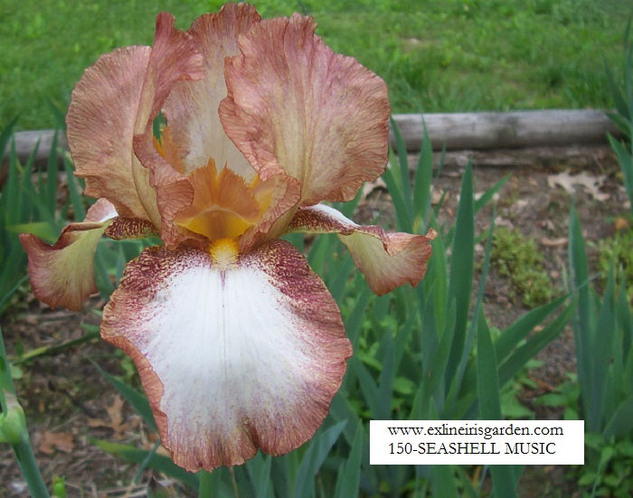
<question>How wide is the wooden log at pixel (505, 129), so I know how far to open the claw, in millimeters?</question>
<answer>around 82 mm</answer>
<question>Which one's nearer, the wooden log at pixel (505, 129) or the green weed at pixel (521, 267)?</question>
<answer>the green weed</answer>
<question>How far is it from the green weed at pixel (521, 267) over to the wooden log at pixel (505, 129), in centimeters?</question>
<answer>around 51.5 cm</answer>
